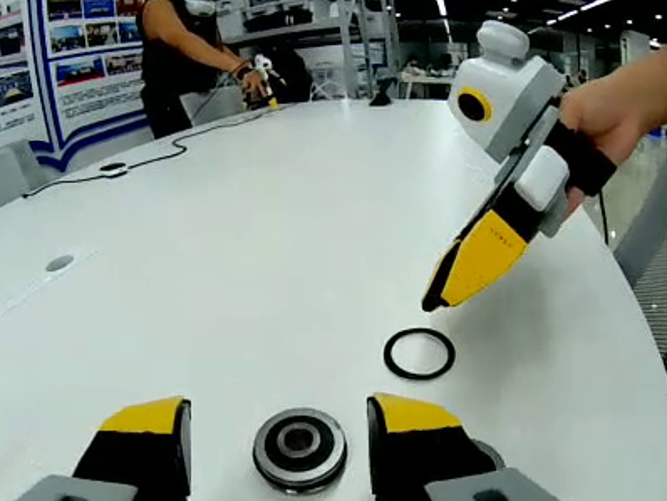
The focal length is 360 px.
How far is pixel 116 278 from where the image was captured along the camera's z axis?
30.5cm

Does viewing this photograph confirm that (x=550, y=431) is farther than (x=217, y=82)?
No

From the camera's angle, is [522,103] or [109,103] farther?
[109,103]

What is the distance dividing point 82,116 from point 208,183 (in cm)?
190.4

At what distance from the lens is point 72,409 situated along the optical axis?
0.539ft

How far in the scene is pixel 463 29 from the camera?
5.06m

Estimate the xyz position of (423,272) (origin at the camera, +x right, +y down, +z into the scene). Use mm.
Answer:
(77, 19, 296)

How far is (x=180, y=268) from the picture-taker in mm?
318

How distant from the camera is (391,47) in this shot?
318.6cm

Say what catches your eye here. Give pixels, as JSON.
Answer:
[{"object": "person", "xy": [186, 42]}, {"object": "ring", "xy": [421, 354]}]

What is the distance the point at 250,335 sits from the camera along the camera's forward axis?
0.24 m

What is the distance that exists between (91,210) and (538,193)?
61.1 centimetres

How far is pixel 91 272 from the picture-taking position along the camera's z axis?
0.32 metres

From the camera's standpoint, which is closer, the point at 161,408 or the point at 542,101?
the point at 161,408

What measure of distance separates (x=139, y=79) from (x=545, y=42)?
6.41 metres

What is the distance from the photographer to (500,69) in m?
0.19

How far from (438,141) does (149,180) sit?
0.60m

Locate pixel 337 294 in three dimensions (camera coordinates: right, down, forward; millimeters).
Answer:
(4, 34, 276)
